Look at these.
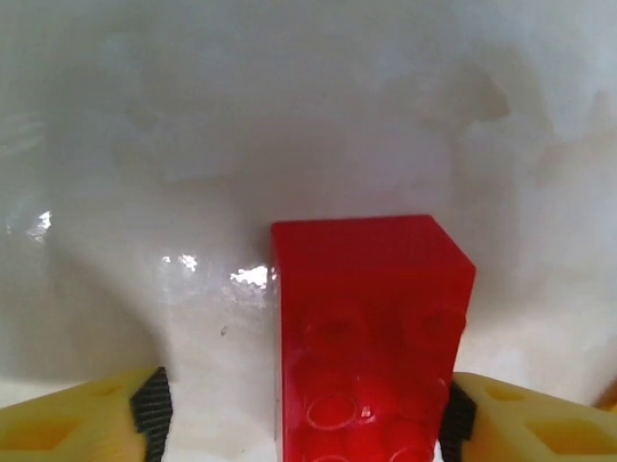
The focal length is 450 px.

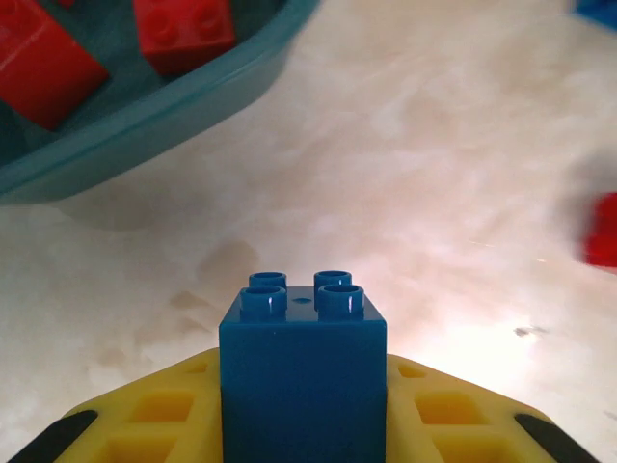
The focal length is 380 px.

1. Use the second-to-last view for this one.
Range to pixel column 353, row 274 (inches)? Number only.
2.8
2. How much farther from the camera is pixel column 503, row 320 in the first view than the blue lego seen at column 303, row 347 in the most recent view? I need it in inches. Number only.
1.5
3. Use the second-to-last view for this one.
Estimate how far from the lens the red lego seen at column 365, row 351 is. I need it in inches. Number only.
3.0
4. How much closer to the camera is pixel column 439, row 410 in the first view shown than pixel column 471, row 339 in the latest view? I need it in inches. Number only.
2.9
